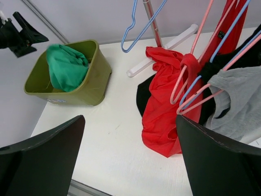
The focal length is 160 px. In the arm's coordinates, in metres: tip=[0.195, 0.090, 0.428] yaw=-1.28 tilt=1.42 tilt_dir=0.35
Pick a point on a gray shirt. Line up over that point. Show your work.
Gray shirt: pixel (240, 102)
Where the gripper would land: (182, 169)
Offset right in the image ≈ 0.153 m
Offset up in the image ≈ 0.097 m
Image right, in the arm's axes = (cos(yaw), sin(yaw)) = (cos(-1.28), sin(-1.28)) = (0.287, -0.958)
Image up, in the arm's axes = (-sin(yaw), cos(yaw)) = (0.958, 0.287)
Move = offset right · image right + offset up · image up = 0.153 · (0.287, -0.958) + 0.097 · (0.958, 0.287) = (0.137, -0.119) m
Target = tip + move = (0.195, 0.090) + (0.137, -0.119) = (0.332, -0.029) m
Length of the move = √(0.137² + (-0.119)²) = 0.181 m
Lined up to begin with (within 0.02 m)? 0.181 ≥ 0.02, so no
